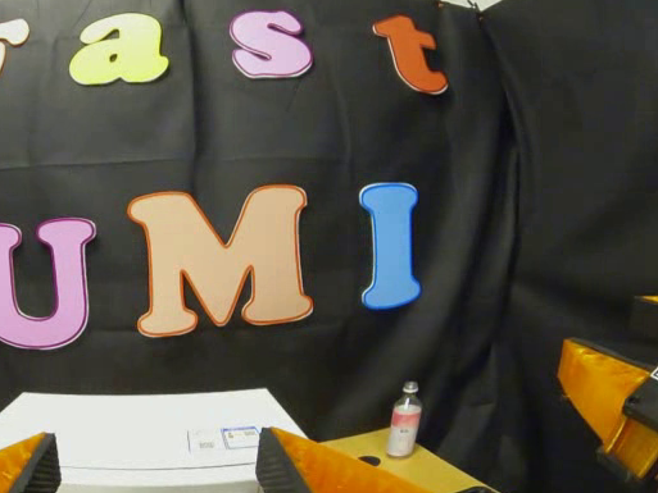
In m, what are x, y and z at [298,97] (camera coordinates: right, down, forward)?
(-0.047, -0.384, 0.898)

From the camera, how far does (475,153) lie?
1.06 metres

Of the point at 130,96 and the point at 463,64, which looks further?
the point at 463,64

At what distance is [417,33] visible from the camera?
42.64 inches

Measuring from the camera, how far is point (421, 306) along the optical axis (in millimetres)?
944

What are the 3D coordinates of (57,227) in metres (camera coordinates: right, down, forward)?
(-0.521, -0.047, 0.668)

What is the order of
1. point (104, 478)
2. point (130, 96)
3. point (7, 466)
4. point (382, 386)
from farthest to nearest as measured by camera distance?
point (382, 386)
point (130, 96)
point (104, 478)
point (7, 466)

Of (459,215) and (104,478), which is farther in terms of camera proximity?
(459,215)

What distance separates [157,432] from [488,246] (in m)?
0.92

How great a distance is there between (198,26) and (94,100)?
35.8 centimetres

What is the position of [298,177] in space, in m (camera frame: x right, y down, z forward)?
(-0.060, -0.164, 0.860)

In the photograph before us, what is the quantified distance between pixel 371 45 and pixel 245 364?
95.6 cm

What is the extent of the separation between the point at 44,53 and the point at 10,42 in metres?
0.12

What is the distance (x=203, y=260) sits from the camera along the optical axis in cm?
76.8

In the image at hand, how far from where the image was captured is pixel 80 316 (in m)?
0.68

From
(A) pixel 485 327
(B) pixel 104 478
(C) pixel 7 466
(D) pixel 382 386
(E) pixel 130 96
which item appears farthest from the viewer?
(A) pixel 485 327

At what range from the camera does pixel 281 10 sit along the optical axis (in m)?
0.94

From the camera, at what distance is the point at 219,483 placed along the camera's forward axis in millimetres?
334

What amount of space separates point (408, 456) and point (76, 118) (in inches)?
42.94

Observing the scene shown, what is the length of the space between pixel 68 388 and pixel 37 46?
0.94 meters

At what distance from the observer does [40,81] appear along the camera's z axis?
0.70 m

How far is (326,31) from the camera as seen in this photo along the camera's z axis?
96.5cm

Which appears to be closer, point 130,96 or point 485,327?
point 130,96
